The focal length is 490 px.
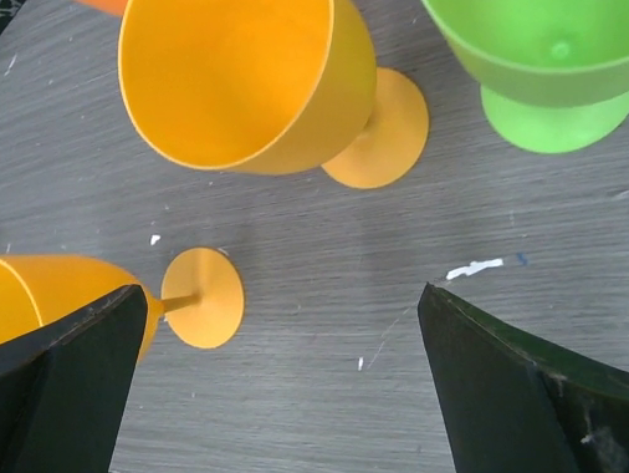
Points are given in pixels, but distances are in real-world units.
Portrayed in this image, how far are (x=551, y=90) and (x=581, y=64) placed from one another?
0.11 metres

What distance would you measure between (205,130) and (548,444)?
0.529 ft

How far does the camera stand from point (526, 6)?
0.20 m

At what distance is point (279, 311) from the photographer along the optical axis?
332 mm

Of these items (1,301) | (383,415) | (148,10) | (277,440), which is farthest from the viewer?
(277,440)

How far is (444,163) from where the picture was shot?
287mm

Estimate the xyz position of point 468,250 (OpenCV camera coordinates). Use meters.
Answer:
(0.087, 0.008, 0.283)

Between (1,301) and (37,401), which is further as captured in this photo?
(1,301)

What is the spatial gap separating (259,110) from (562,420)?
0.609 feet

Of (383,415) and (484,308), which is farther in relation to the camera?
(383,415)

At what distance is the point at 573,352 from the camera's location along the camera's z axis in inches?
3.63

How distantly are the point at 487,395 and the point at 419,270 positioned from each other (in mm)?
195

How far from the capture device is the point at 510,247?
0.27 meters

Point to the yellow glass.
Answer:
(245, 51)

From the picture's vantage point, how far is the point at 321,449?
32.1cm

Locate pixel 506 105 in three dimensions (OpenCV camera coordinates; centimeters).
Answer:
(10.4, -7.1, 27.0)

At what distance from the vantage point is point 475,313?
0.12 m

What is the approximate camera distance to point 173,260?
366 millimetres
